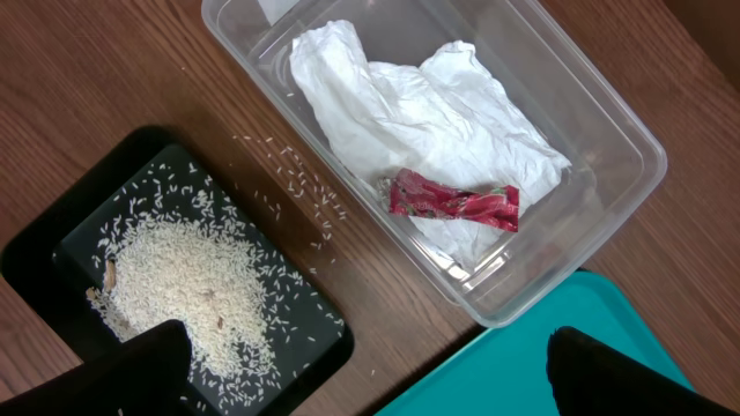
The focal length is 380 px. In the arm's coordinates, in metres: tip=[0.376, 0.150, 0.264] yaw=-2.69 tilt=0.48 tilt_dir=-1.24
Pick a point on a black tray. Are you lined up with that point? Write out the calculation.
Black tray: pixel (47, 242)
Where the gripper would land: (352, 248)
Offset right in the image ≈ -0.285 m
Offset up in the image ≈ 0.004 m
Image right, in the arm's axes = (cos(yaw), sin(yaw)) = (cos(-2.69), sin(-2.69)) = (-0.900, -0.436)
Image up, in the arm's axes = (-sin(yaw), cos(yaw)) = (0.436, -0.900)
Move = offset right × image right + offset up × image up = -0.285 × (-0.900, -0.436) + 0.004 × (0.436, -0.900) = (0.258, 0.121) m
Goal = tip + move = (0.376, 0.150) + (0.258, 0.121) = (0.634, 0.271) m
Length of the move = √(0.258² + 0.121²) = 0.285 m
Lined up (within 0.02 m)? 0.285 ≥ 0.02, so no
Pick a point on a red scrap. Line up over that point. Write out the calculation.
Red scrap: pixel (454, 201)
Where the gripper would land: (352, 248)
Offset right in the image ≈ 0.091 m
Offset up in the image ≈ 0.046 m
Image right, in the arm's axes = (cos(yaw), sin(yaw)) = (cos(-2.69), sin(-2.69)) = (-0.900, -0.436)
Image up, in the arm's axes = (-sin(yaw), cos(yaw)) = (0.436, -0.900)
Move = offset right × image right + offset up × image up = 0.091 × (-0.900, -0.436) + 0.046 × (0.436, -0.900) = (-0.062, -0.081) m
Goal = tip + move = (0.376, 0.150) + (-0.062, -0.081) = (0.314, 0.069) m
Length of the move = √((-0.062)² + (-0.081)²) = 0.102 m
Lined up to begin with (within 0.02 m)? 0.102 ≥ 0.02, so no
